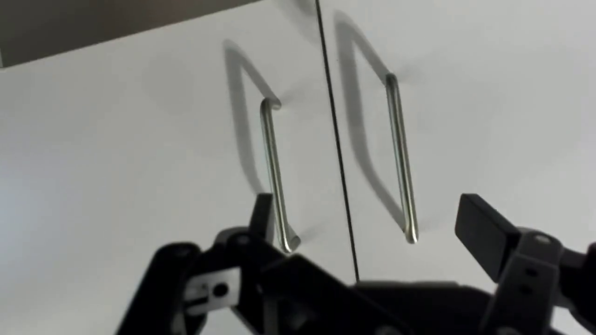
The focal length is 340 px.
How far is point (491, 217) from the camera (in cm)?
13.3
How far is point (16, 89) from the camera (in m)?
0.283
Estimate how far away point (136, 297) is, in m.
0.089
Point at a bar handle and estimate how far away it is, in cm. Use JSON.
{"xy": [402, 158], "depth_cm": 21.9}
